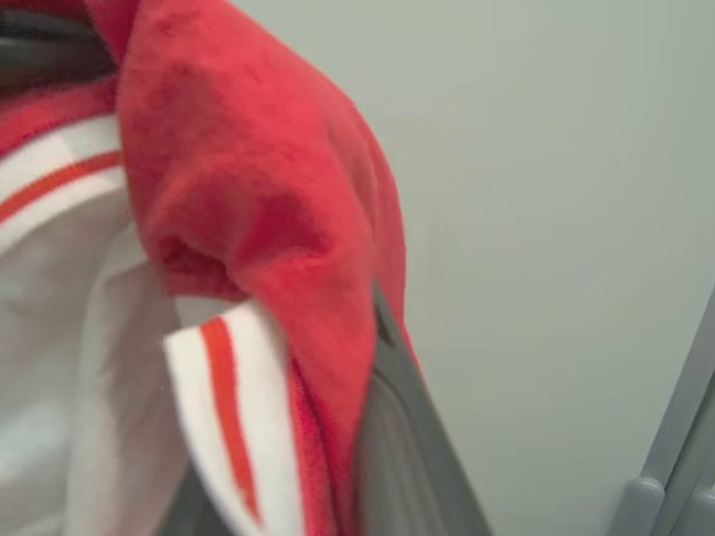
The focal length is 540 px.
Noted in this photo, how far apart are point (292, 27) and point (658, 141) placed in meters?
0.396

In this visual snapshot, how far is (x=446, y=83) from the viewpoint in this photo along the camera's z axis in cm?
57.9

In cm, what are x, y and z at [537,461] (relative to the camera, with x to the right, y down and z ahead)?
(22.1, 24.0, 69.2)

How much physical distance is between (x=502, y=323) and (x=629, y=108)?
0.262 metres

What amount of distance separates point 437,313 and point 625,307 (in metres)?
0.202

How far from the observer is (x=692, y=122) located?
1.803 feet

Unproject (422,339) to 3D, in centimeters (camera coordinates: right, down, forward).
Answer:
(7.7, 8.7, 67.5)

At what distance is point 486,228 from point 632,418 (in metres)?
0.281

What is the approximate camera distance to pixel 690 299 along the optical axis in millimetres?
601

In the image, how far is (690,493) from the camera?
663 mm

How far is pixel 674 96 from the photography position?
545mm

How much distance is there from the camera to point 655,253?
1.951 feet

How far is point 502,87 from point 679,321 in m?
0.316

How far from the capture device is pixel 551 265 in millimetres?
620

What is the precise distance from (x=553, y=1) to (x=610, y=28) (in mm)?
60

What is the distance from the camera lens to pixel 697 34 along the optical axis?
1.714 feet

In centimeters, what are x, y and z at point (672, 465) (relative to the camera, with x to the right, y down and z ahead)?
(36.7, 23.2, 66.1)

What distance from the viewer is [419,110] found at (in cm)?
59.3

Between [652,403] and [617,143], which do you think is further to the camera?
[652,403]
